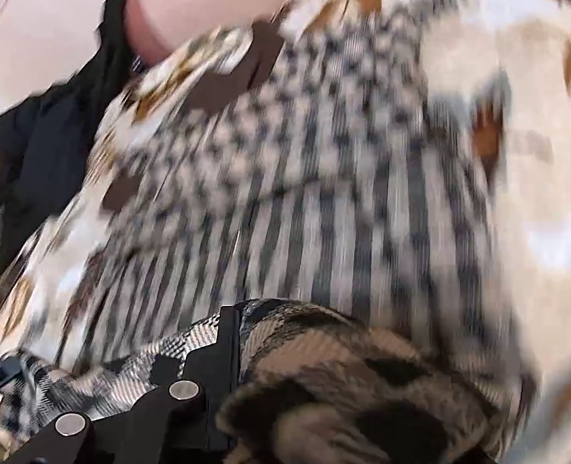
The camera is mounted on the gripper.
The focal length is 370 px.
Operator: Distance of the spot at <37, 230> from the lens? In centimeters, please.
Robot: about 70.0cm
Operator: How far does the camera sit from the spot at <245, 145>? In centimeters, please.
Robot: about 36.8cm
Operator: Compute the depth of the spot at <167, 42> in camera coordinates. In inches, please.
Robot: about 25.1in
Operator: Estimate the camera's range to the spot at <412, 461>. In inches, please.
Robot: about 2.2in
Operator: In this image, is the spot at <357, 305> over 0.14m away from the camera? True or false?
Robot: true
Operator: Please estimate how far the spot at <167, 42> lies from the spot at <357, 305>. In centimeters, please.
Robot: about 66.0cm
